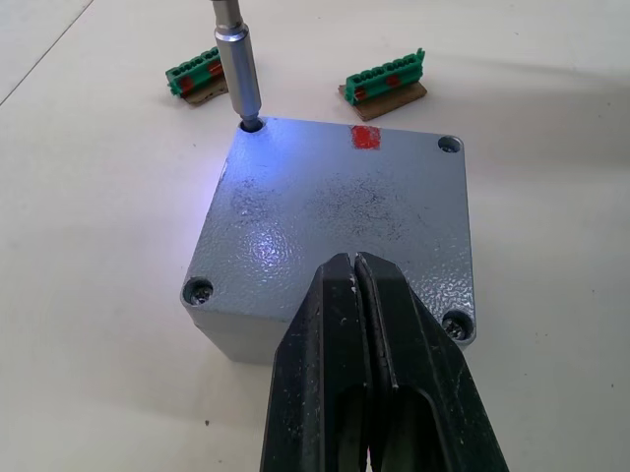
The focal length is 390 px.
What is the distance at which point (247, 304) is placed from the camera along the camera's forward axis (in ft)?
0.316

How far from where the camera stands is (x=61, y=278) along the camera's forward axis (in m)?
0.152

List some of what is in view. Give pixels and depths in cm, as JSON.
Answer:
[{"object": "lid", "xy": [341, 210], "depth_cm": 11.4}]

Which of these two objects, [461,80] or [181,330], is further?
[461,80]

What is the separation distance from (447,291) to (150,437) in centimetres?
10.4

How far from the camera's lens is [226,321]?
10.1 cm

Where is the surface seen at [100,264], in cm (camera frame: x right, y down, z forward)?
(-8.7, 1.2, 15.5)

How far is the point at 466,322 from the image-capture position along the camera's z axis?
0.092 meters

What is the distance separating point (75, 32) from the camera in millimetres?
240

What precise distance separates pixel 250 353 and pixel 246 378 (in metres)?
0.017

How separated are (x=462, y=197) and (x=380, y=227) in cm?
2.9

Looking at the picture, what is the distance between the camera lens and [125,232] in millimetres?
163

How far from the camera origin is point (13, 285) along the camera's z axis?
15.1 cm

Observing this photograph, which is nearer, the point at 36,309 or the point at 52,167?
the point at 36,309

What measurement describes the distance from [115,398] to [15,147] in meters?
0.143

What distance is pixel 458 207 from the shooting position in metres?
0.115

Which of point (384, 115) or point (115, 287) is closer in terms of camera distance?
point (115, 287)

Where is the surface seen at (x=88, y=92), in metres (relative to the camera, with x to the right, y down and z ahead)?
(-0.126, -0.079, 0.211)
